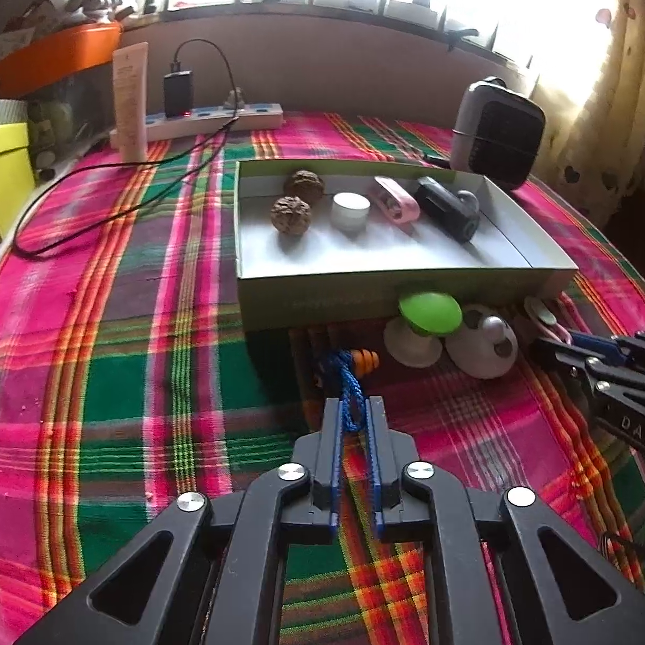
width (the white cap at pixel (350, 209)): 0.026 m
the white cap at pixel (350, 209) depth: 0.223 m
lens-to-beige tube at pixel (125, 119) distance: 0.234 m
